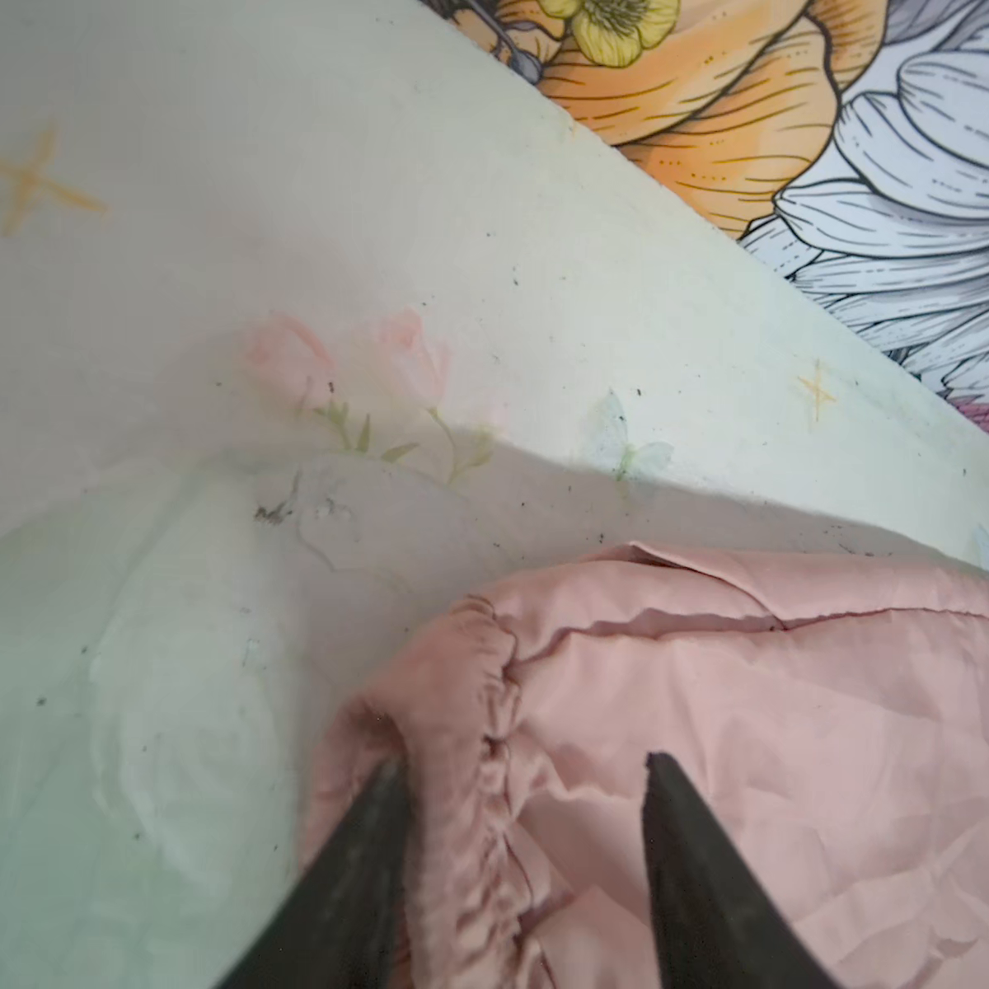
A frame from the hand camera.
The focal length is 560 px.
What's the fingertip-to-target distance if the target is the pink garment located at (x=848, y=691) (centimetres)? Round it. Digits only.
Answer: 23
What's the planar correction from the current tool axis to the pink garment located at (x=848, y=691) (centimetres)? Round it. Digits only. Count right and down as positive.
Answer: [15, 11]
